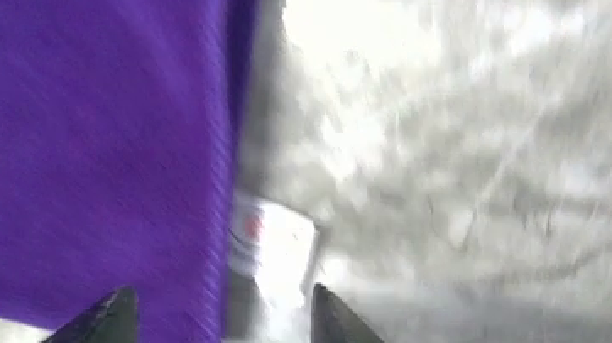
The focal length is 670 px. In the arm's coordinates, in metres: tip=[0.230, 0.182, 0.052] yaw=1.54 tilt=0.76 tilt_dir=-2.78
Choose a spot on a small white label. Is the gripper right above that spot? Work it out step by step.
Small white label: at (266, 234)
Spot straight below the gripper: (288, 257)
Error right in the picture ~ -0.007 m
Error up in the picture ~ 0.007 m
Picture right, in the arm's axes = (cos(yaw), sin(yaw)) = (cos(1.54), sin(1.54)) = (0.031, 1.000)
Picture up, in the arm's axes = (-sin(yaw), cos(yaw)) = (-1.000, 0.031)
Move = error right * picture right + error up * picture up = -0.007 * (0.031, 1.000) + 0.007 * (-1.000, 0.031) = (-0.007, -0.007) m
New position = tip + move = (0.230, 0.182) + (-0.007, -0.007) = (0.223, 0.175) m
Distance to move = sqrt((-0.007)**2 + (-0.007)**2) = 0.010 m
Lined up (within 0.02 m)? 0.010 < 0.02, so yes
